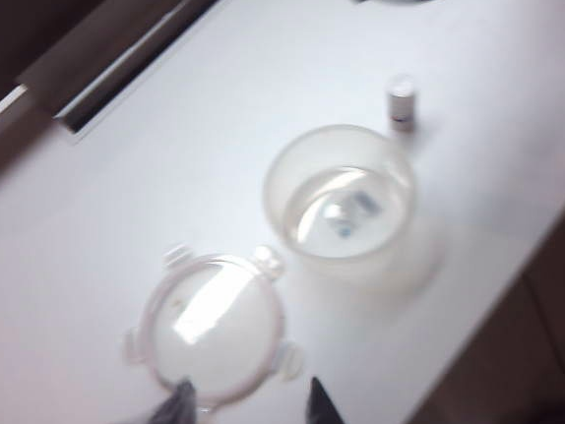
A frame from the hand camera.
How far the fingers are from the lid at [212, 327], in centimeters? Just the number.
41.1
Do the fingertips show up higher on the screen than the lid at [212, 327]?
no
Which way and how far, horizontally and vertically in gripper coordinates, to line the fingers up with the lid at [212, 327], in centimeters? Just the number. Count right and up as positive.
(-8.5, -26.3)
